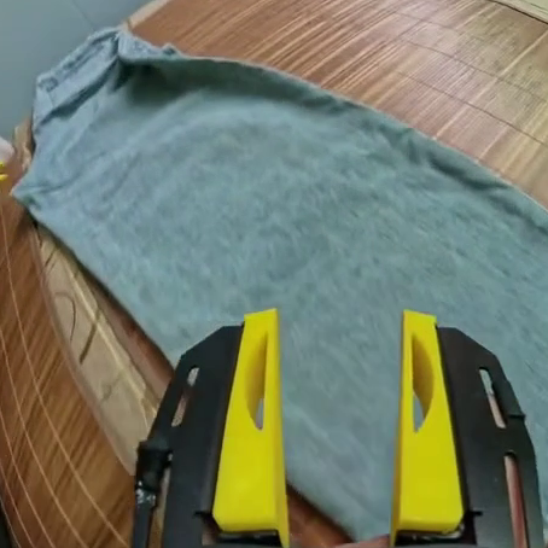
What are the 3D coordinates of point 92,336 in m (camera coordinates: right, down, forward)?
(-0.212, 0.063, 0.361)

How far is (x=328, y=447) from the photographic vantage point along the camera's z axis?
0.217m

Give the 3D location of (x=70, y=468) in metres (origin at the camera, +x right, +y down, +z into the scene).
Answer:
(-0.242, 0.203, 0.307)

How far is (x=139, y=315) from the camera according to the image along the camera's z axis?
33.5 cm

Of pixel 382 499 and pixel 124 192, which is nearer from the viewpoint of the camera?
pixel 382 499

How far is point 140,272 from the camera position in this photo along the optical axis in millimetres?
353

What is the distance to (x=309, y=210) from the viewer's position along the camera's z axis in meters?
0.307

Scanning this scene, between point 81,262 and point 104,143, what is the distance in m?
0.221

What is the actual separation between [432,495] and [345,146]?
322 mm

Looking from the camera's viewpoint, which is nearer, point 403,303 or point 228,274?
point 403,303

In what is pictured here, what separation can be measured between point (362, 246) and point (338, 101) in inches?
7.39

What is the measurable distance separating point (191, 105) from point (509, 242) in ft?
1.422

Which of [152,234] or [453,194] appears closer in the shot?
[453,194]

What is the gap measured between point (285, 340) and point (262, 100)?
0.986 ft

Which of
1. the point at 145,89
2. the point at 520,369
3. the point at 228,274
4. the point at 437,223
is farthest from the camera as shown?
the point at 145,89

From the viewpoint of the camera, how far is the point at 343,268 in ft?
0.890

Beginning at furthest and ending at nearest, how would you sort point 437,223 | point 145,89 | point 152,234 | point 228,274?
1. point 145,89
2. point 152,234
3. point 228,274
4. point 437,223

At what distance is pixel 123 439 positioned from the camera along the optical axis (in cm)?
29.3

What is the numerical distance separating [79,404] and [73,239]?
21.9 cm

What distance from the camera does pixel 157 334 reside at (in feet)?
1.040

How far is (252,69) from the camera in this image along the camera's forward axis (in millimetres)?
409

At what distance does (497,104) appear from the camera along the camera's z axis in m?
0.288

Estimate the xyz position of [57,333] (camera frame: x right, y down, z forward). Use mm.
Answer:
(-279, 64, 385)
